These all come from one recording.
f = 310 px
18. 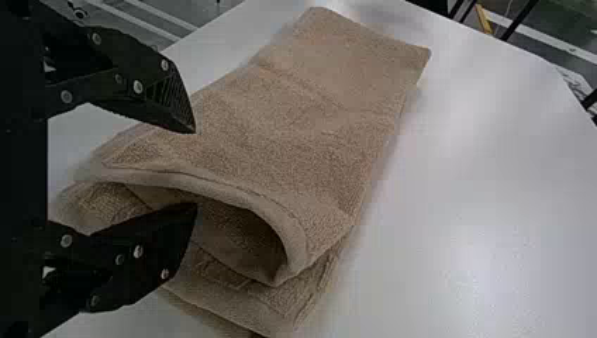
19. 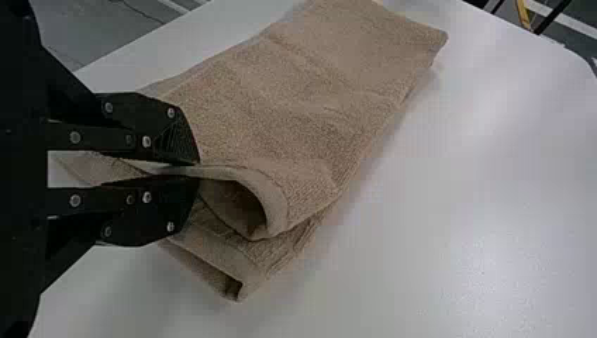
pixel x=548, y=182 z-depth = 32.5 cm
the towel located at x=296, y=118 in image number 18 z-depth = 29.1 cm
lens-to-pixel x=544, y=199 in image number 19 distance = 30.5 cm
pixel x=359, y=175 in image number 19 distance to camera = 26.0 cm
